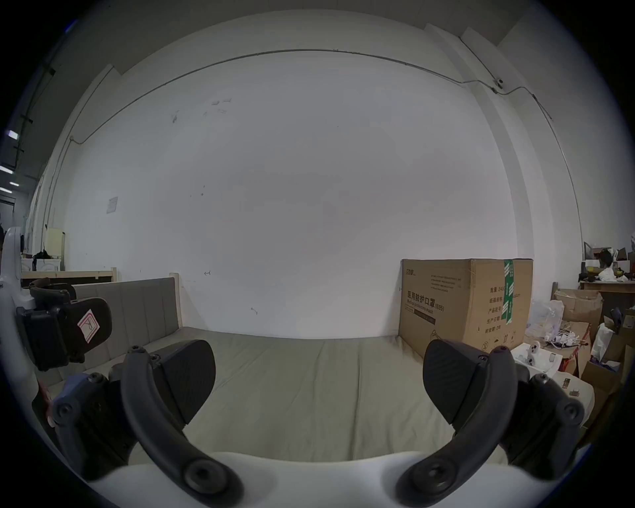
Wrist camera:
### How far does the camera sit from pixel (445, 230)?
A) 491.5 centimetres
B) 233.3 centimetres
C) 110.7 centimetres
C

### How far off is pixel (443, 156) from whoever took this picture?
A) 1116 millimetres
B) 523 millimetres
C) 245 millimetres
A

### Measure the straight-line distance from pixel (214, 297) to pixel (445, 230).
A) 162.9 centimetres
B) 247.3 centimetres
A

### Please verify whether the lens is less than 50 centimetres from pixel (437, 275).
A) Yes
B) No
B

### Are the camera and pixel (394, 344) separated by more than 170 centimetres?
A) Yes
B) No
B

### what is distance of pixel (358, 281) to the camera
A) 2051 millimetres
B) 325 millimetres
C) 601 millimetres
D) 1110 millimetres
D

